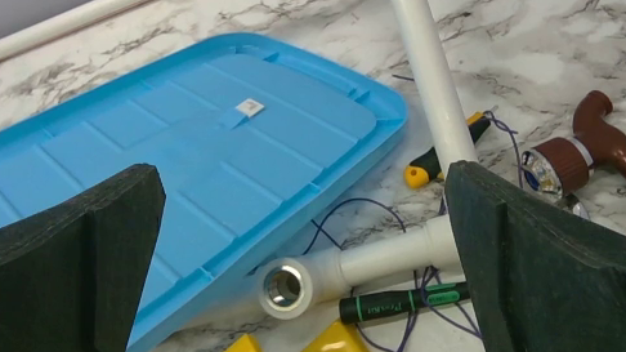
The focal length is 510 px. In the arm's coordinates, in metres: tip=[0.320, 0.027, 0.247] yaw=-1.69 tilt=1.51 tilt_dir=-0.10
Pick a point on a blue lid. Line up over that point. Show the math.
Blue lid: at (256, 130)
Spot straight below the gripper: (438, 339)
Gap right in the image ~ -0.112 m
Gap up in the image ~ 0.151 m
Image right, in the arm's axes = (cos(yaw), sin(yaw)) = (cos(-1.69), sin(-1.69)) = (-0.119, -0.993)
Image up, in the arm's axes = (-sin(yaw), cos(yaw)) = (0.993, -0.119)
Move = gap right * image right + gap up * image up = -0.112 * (-0.119, -0.993) + 0.151 * (0.993, -0.119) = (0.163, 0.093) m
New position = tip + move = (0.320, 0.027) + (0.163, 0.093) = (0.483, 0.120) m
Distance to move = sqrt(0.163**2 + 0.093**2) = 0.188 m
Lined up before the move (within 0.02 m)? 0.188 >= 0.02, so no
